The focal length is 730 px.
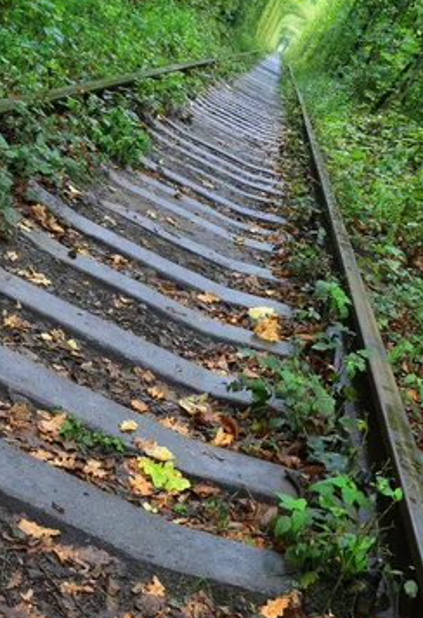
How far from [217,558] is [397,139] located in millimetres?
9129

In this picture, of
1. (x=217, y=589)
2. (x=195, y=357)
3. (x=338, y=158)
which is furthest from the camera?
(x=338, y=158)

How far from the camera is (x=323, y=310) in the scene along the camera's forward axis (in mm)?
4924

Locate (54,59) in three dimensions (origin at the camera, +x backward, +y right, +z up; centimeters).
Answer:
(-695, -153, 244)

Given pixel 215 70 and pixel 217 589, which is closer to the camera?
pixel 217 589

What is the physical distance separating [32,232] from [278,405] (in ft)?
5.67

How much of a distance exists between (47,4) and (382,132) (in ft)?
20.9

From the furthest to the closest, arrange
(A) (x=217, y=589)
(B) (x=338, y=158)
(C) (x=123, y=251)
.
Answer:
(B) (x=338, y=158), (C) (x=123, y=251), (A) (x=217, y=589)

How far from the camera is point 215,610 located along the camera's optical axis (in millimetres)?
2423

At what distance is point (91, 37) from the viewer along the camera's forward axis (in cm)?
861

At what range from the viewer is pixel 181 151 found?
806cm

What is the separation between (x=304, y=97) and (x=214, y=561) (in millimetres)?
17455

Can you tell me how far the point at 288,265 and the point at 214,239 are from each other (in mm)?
631

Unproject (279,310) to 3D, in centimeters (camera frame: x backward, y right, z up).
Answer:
(-487, 45, -1)

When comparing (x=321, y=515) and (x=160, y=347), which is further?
(x=160, y=347)

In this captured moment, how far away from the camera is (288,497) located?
273 centimetres

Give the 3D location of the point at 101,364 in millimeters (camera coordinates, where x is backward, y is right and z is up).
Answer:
(-3438, -521, -260)

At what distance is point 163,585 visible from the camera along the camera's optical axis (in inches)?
95.2

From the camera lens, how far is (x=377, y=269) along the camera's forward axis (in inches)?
239

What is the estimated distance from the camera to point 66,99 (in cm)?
568

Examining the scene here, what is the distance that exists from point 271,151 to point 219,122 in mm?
1009

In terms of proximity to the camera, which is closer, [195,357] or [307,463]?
[307,463]

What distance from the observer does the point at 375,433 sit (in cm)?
328
